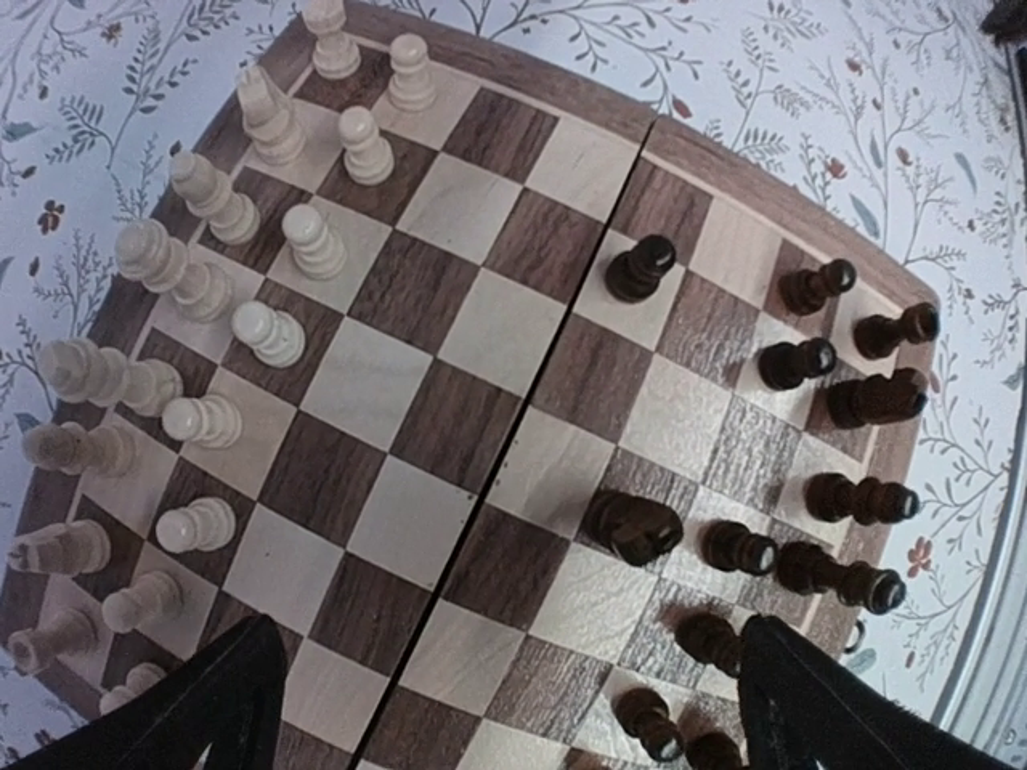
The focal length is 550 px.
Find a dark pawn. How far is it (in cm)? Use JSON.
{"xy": [636, 271], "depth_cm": 14.4}
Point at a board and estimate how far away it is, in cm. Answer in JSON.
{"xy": [411, 474], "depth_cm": 15.0}
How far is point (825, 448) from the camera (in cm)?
16.4
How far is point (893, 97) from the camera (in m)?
0.22
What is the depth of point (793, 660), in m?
0.07
